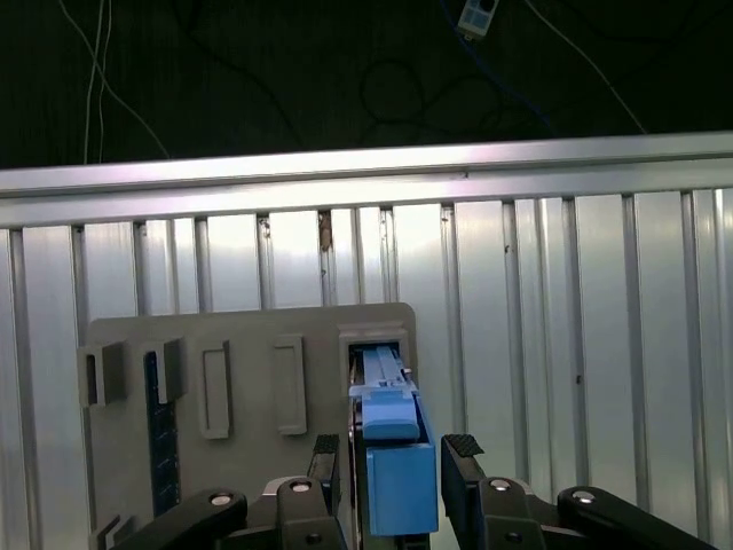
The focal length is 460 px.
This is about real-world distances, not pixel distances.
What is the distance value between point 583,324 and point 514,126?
3.153ft

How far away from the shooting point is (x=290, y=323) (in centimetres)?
28.5

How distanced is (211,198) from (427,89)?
0.966m

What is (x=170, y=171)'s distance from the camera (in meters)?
0.290

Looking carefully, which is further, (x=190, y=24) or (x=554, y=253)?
(x=190, y=24)

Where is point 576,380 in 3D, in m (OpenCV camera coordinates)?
(0.140, 0.066, 0.297)

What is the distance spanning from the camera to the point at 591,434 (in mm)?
296

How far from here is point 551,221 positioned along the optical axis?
11.66 inches

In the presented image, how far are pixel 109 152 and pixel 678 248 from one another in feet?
4.016

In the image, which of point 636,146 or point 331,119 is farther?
point 331,119

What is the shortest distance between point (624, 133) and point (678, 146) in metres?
0.999

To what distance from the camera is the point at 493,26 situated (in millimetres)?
1124

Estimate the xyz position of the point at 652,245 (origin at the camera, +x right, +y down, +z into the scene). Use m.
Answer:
(0.190, -0.023, 0.296)

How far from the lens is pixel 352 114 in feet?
3.689

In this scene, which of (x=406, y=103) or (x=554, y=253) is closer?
(x=554, y=253)

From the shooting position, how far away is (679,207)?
29.6cm

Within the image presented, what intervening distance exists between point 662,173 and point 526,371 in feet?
0.518

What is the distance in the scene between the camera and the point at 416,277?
295mm

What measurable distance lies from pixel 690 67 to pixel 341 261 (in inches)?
51.41

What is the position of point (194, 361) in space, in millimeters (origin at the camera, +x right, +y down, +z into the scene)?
(-105, 51, 282)

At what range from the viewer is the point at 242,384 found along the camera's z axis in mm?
284
